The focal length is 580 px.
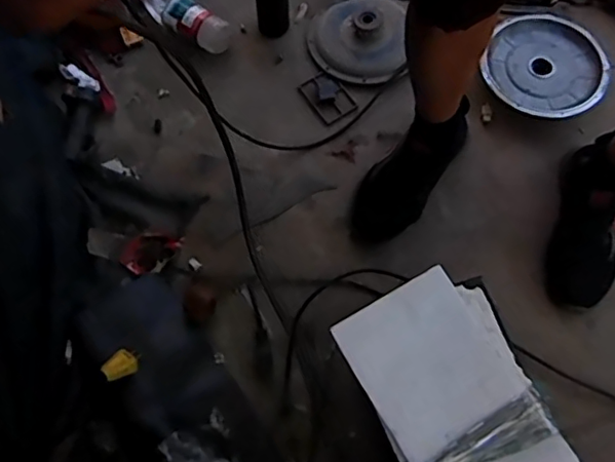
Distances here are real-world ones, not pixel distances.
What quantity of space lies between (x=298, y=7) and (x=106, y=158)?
444mm

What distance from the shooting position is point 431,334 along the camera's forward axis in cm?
71.5

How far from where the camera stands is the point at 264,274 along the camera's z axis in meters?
0.886

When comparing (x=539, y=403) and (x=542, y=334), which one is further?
(x=542, y=334)

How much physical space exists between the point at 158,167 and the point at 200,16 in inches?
11.07

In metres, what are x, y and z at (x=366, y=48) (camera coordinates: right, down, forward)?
(0.101, -0.317, 1.009)

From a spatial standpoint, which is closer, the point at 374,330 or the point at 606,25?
the point at 374,330

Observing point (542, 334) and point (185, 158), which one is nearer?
point (542, 334)

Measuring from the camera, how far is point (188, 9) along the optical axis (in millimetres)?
1013

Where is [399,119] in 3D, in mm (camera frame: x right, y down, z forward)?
(153, -185, 968)

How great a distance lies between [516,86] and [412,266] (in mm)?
366

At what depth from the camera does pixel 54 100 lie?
98.4 cm

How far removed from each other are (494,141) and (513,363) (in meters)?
0.397

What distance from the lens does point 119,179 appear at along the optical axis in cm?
91.3

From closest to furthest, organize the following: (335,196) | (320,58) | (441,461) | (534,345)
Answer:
(441,461) → (534,345) → (335,196) → (320,58)

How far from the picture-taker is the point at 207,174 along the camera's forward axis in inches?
37.31

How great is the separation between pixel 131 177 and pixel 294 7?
1.429 ft

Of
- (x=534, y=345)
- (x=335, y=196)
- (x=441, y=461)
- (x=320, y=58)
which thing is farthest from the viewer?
(x=320, y=58)

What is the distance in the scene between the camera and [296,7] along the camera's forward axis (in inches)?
41.86

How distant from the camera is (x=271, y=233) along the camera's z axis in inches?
35.86

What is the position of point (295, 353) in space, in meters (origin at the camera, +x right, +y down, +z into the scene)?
(-0.018, 0.175, 0.841)

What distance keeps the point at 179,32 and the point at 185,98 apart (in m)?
0.119

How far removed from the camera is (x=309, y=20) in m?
1.063
